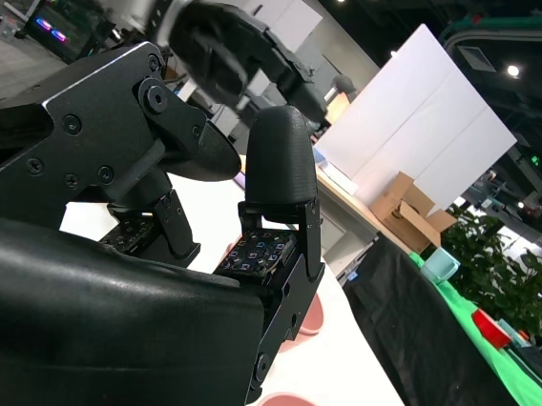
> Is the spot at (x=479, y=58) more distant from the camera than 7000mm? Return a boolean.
false
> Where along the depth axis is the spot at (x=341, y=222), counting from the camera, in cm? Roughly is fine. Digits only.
213
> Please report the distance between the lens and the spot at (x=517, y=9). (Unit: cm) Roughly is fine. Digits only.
347
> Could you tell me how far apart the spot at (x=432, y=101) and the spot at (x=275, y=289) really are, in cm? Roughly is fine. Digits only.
247
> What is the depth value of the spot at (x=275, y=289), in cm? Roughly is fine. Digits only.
11
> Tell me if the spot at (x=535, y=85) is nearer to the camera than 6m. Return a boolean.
true
